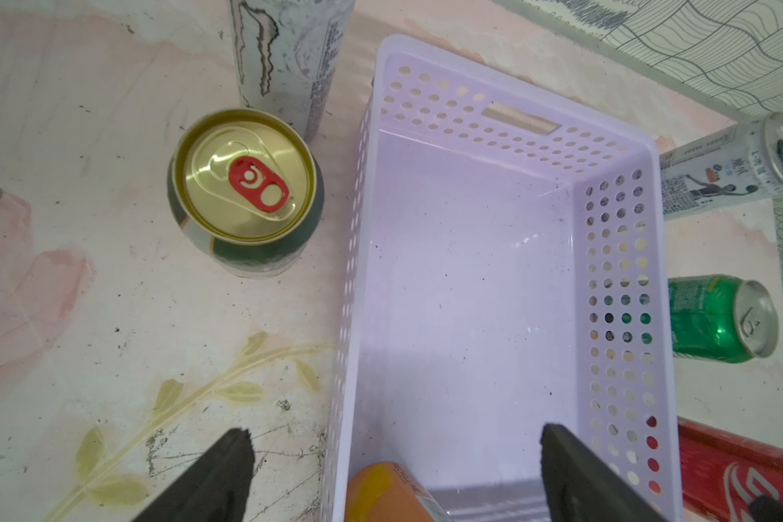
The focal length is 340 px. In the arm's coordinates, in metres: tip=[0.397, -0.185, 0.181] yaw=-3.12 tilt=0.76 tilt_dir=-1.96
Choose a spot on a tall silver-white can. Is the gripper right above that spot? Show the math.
Tall silver-white can: at (287, 43)
Going straight down, the gripper lands at: (338, 397)
Gap right in the picture ≈ -0.036 m
Gap up in the picture ≈ 0.150 m
Picture right, in the arm's axes = (cos(yaw), sin(yaw)) = (cos(-3.12), sin(-3.12)) = (-1.000, -0.022)
Picture up, in the arm's axes = (-sin(yaw), cos(yaw)) = (0.022, -1.000)
Move = gap right × picture right + gap up × picture up = -0.036 × (-1.000, -0.022) + 0.150 × (0.022, -1.000) = (0.039, -0.149) m
Goal = tip + move = (0.397, -0.185) + (0.039, -0.149) = (0.436, -0.334) m
Length of the move = √(0.039² + (-0.149)²) = 0.154 m
Lined up (within 0.02 m)? 0.154 ≥ 0.02, so no
